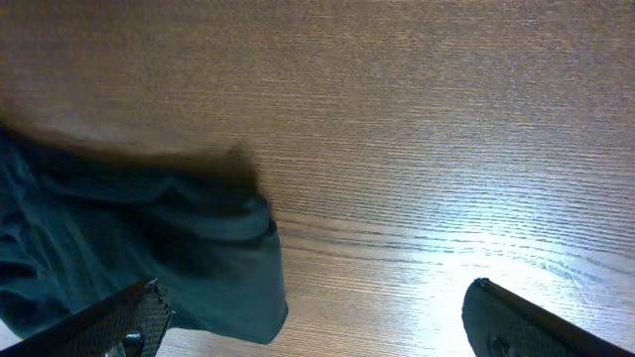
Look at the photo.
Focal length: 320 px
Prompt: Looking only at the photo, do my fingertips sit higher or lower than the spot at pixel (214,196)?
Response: lower

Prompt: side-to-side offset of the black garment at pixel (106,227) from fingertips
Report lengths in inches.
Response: left by 5.3

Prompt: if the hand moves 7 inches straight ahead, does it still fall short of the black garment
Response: no

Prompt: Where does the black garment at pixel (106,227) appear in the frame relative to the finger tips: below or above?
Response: above

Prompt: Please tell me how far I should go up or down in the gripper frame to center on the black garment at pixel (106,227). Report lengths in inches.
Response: down by 1.7

